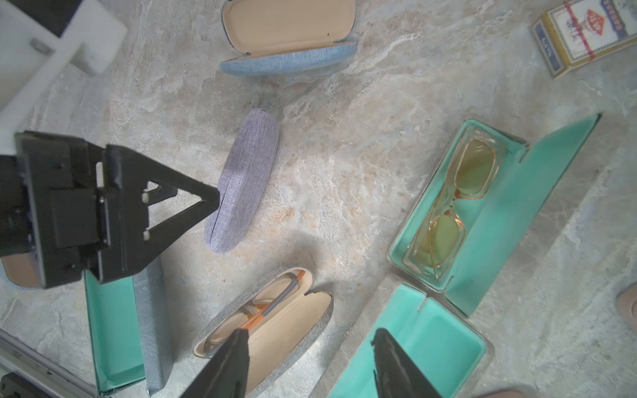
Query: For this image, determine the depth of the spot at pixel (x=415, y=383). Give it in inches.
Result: 2.5 in
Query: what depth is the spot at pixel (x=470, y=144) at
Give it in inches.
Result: 8.8 in
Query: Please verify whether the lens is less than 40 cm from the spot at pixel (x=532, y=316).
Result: yes
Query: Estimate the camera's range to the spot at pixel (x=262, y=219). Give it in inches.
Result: 11.7 in
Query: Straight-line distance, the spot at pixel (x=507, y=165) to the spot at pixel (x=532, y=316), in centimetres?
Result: 14.3 cm
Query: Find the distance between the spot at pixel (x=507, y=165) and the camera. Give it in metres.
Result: 0.219 m
